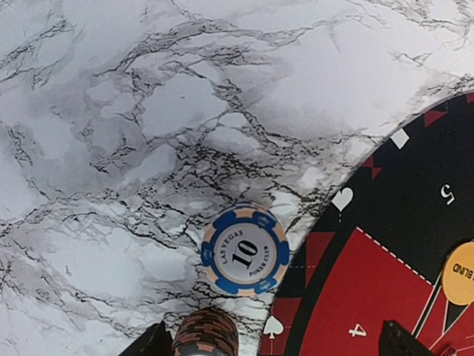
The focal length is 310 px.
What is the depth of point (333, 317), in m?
0.19
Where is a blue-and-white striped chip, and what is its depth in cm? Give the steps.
Pixel: (244, 249)
Opposite edges: (227, 209), (262, 292)
Span in pixels = sqrt((262 - 227)^2 + (292 - 209)^2) = 90 px
Physical span: about 4.1 cm
Depth = focal length * physical span / span in pixels = 310 * 4.1 / 90 = 14.1 cm
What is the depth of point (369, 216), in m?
0.19
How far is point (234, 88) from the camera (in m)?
0.20
